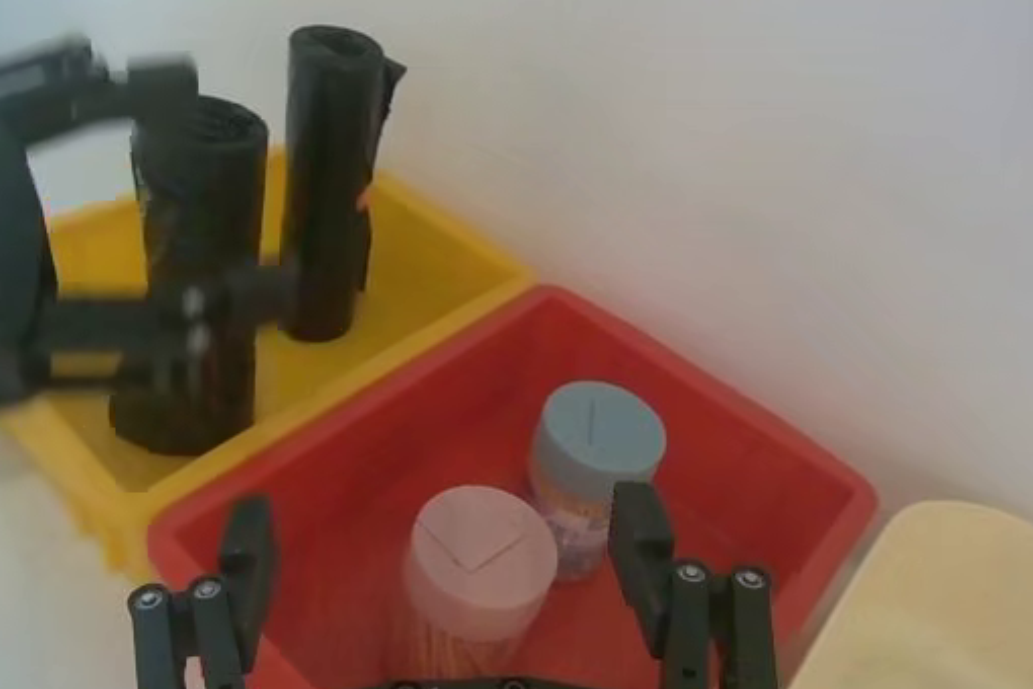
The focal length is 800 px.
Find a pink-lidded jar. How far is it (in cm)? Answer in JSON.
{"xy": [481, 554], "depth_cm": 26.0}
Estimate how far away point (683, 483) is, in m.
0.380
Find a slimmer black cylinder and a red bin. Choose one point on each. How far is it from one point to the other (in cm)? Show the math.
Slimmer black cylinder: at (333, 163), depth ≈ 37.1 cm
Red bin: at (772, 463), depth ≈ 34.3 cm
Gap in the image plane ≈ 23.6 cm
Depth gap = 37.1 - 34.3 = 2.8 cm
Straight-line distance = √(gap in the image plane² + depth gap²) = √(23.6² + 2.8²) = 23.8 cm
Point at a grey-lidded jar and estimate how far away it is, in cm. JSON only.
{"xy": [600, 434], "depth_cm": 30.9}
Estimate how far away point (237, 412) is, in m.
0.369
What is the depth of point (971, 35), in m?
0.269
